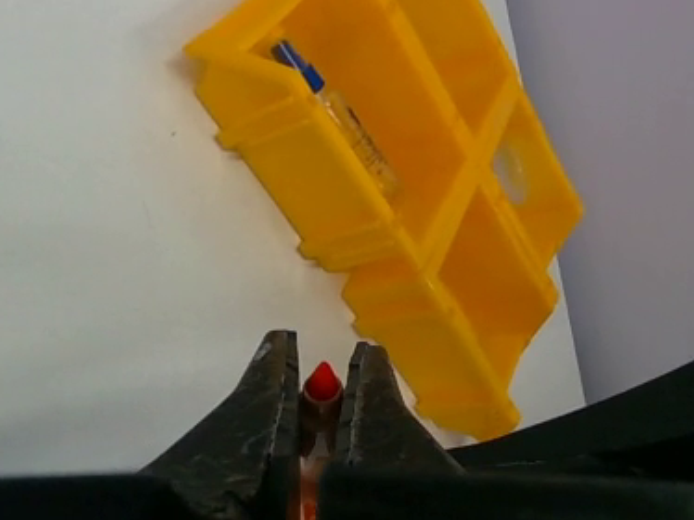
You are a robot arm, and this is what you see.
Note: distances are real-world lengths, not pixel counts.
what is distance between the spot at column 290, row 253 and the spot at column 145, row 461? 16.1 cm
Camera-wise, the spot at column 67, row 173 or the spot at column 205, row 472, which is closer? The spot at column 205, row 472
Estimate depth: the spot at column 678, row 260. 74.1 cm
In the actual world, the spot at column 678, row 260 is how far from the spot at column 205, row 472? 75.2 cm
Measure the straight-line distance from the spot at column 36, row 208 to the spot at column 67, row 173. 2.6 cm
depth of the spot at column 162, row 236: 39.5 cm
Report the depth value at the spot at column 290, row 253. 46.8 cm
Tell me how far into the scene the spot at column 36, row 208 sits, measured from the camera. 34.4 cm
